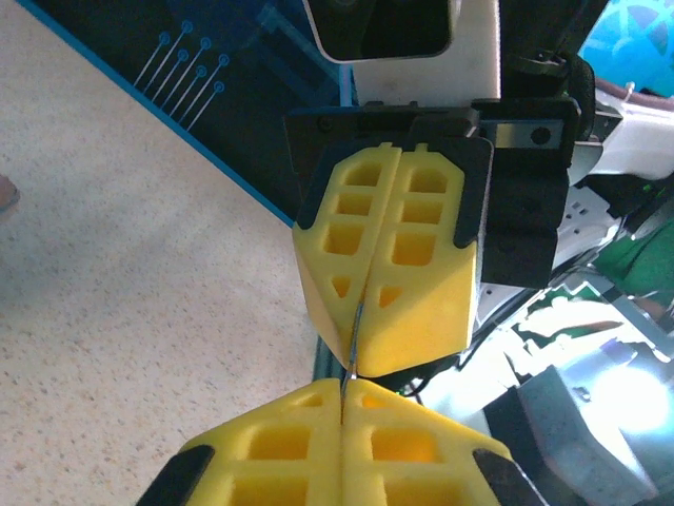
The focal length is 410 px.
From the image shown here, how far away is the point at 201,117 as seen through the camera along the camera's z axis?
0.708 meters

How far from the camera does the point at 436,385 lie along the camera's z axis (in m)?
0.673

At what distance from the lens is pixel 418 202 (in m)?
0.111

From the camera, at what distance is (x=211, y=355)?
36.6cm

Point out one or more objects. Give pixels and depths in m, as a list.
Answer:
- key (353,339): 0.094 m

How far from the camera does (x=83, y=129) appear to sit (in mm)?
479

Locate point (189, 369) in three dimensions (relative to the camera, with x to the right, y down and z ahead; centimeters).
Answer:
(-12.2, 9.7, 33.8)

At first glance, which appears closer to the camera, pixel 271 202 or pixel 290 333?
pixel 290 333

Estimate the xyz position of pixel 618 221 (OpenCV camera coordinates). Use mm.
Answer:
(282, -31, 407)

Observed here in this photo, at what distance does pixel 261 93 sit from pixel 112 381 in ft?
1.769

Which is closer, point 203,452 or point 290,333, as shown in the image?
point 203,452

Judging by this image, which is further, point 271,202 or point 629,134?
point 271,202

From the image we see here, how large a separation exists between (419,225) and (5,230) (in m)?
0.340

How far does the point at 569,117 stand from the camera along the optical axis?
133mm

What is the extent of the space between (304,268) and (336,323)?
19mm

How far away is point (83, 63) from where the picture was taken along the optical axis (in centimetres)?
60.0

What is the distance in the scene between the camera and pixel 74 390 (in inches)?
10.25

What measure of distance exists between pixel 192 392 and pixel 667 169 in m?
0.454
